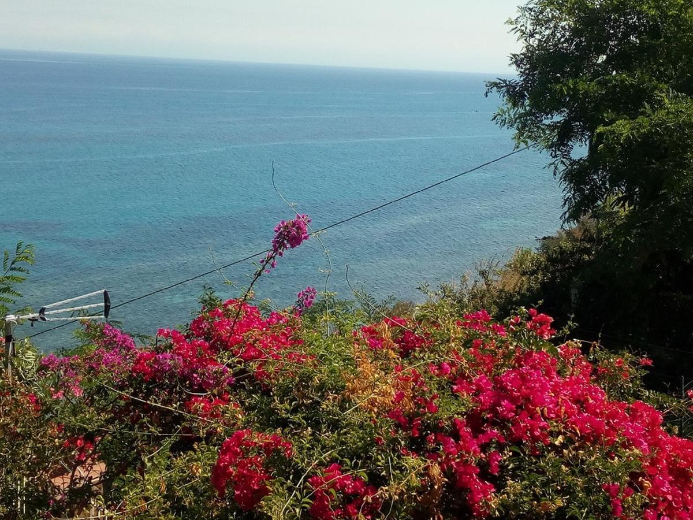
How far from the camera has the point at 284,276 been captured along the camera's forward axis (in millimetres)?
23406

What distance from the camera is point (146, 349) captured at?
13.4 ft

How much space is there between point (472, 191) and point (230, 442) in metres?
37.5

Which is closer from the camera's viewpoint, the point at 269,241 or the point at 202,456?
the point at 202,456

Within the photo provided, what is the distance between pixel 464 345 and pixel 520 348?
1.01 ft

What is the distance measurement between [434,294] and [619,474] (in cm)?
186

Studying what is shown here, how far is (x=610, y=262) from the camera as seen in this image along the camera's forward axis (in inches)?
398

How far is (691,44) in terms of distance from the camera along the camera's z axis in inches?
428

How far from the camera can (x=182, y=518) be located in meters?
2.76

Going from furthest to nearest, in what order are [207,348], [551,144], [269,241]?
[269,241]
[551,144]
[207,348]

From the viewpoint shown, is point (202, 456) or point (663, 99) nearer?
point (202, 456)

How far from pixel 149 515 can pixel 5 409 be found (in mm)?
1241

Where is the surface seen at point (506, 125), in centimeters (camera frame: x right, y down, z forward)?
(380, -320, 1505)

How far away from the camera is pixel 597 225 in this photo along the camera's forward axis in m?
12.7

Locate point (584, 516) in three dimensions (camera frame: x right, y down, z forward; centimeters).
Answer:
(93, 100, 247)

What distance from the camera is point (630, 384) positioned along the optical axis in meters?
3.71

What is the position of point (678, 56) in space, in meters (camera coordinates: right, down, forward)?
(5.84, -3.57, 11.15)

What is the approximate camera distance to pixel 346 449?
109 inches

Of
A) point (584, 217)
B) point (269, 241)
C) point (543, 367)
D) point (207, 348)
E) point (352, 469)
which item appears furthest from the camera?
point (269, 241)

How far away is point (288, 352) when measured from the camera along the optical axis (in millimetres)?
3365

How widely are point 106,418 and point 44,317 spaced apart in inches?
130

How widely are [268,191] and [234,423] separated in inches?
1381
